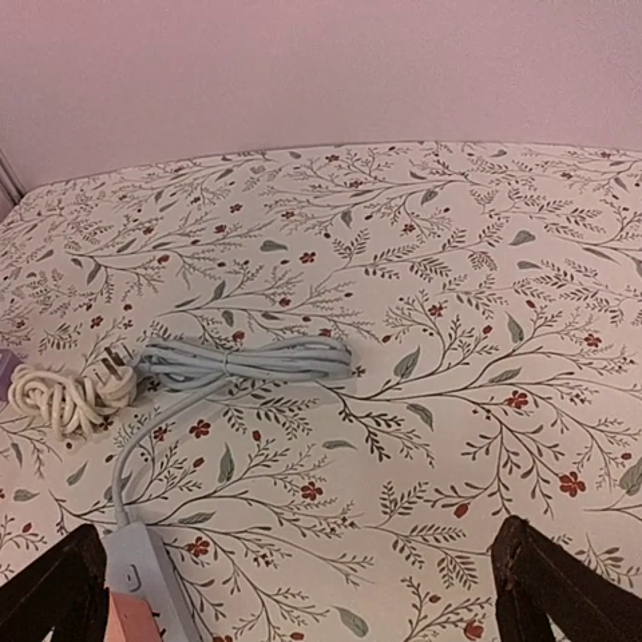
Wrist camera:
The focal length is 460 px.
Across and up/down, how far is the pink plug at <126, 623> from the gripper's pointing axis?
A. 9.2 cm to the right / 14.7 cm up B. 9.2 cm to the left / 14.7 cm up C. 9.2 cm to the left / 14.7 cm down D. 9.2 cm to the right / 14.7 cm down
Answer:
C
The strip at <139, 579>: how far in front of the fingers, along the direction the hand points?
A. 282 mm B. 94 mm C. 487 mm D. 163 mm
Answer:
B
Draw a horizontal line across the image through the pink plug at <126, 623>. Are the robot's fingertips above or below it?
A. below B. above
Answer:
B
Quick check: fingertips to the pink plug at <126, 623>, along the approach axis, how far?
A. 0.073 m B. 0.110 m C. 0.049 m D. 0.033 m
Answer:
C
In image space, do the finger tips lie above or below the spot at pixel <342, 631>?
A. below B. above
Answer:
B
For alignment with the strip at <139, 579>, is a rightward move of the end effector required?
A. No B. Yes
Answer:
A
